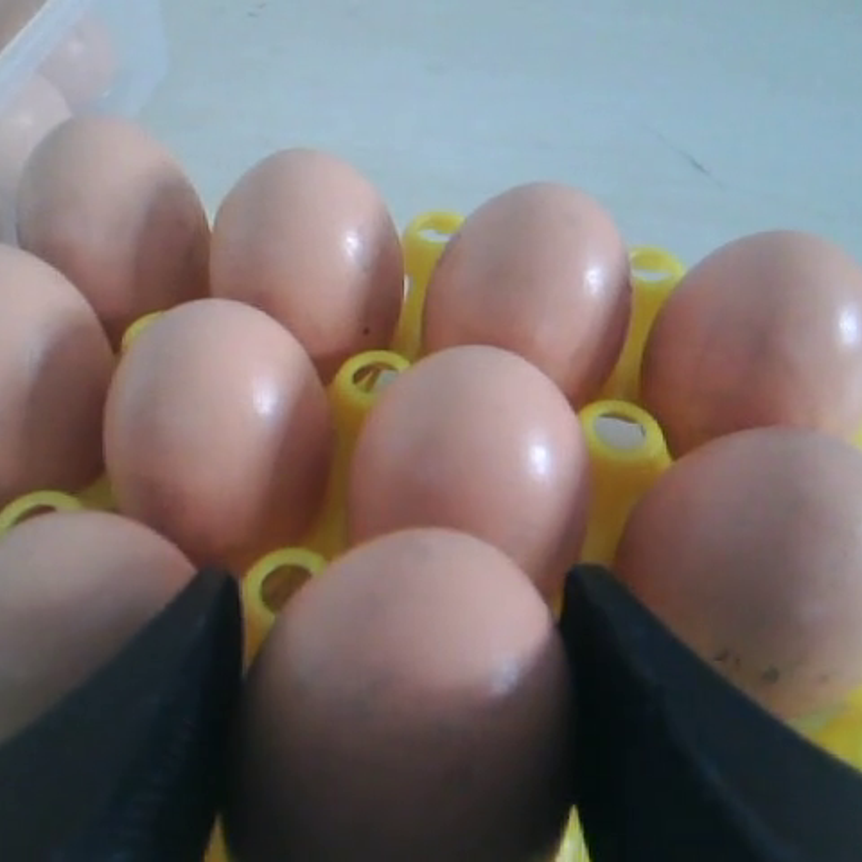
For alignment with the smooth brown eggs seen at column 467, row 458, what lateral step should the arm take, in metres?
Right: 0.010 m.
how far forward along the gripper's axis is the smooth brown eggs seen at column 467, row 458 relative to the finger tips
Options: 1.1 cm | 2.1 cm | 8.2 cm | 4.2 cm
2.1 cm
